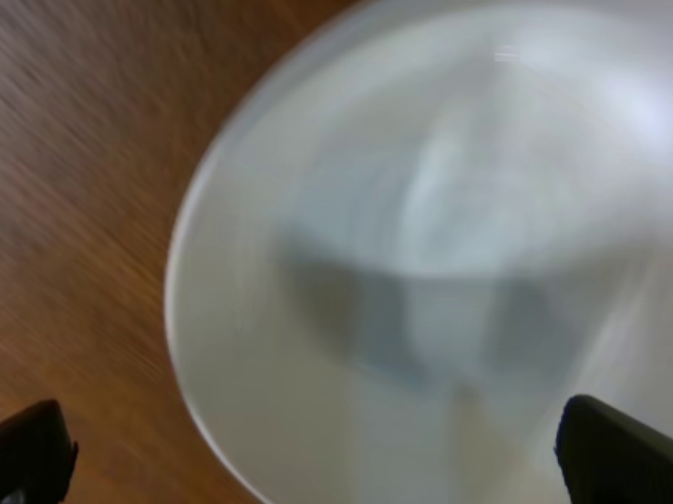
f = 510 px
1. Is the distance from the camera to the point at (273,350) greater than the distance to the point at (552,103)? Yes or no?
Yes
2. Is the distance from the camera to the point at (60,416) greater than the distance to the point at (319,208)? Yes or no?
No
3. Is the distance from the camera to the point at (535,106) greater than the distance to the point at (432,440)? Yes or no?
No
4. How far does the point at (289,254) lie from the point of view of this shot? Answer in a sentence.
Its depth is about 13.2 centimeters.
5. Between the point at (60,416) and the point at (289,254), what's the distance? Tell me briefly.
About 6.3 centimeters, straight-line.
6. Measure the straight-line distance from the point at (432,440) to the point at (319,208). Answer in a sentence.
The distance is about 7.2 centimeters.
